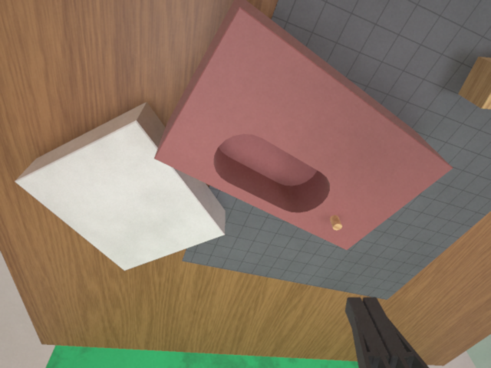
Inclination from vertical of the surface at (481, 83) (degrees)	0°
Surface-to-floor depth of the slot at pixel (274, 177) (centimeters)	3.2 centimetres
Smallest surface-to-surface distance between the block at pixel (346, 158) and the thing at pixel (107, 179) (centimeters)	0.5 centimetres
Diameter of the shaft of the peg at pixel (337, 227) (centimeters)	0.7 centimetres
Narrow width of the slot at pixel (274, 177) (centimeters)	4.0 centimetres
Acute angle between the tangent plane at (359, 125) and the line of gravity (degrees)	90°
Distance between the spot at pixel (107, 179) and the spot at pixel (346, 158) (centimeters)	17.0 centimetres
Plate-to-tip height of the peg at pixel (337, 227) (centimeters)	0.9 centimetres
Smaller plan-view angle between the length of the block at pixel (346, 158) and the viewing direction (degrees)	54°
